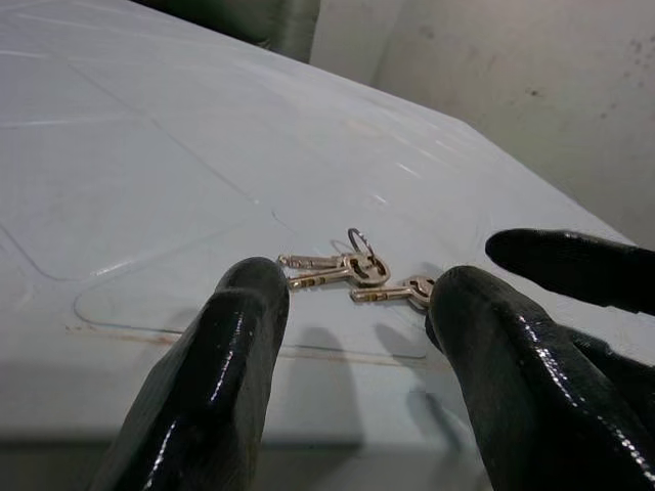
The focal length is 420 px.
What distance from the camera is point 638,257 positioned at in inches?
6.56

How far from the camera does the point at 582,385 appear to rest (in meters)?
0.060

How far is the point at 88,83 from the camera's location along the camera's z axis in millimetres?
285

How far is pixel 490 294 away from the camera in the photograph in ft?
0.274

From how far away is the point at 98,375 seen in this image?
4.21 inches

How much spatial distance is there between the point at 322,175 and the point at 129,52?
0.250 m

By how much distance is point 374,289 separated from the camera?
18.8 centimetres

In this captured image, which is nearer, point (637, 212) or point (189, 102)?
point (189, 102)

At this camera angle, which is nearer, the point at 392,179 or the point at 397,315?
the point at 397,315

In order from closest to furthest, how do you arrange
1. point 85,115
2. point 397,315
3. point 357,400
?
point 357,400 → point 397,315 → point 85,115

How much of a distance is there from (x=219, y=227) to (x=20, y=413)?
10.9 centimetres

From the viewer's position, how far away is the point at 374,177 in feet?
1.134

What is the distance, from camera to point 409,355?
16.3 cm

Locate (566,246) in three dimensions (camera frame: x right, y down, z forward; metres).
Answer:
(0.100, 0.001, 0.180)

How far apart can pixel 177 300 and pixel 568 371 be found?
0.119 m

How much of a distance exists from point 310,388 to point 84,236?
0.322 ft

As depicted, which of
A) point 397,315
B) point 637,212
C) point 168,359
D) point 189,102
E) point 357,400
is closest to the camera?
point 168,359

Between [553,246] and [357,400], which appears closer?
[357,400]

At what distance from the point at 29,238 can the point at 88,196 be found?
38mm

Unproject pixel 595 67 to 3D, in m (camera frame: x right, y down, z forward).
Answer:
(0.562, -0.385, 0.901)

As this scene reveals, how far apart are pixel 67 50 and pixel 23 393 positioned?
13.11 inches

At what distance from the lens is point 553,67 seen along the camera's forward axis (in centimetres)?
98.5

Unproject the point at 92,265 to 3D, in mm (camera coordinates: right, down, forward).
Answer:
(-82, 7, 139)
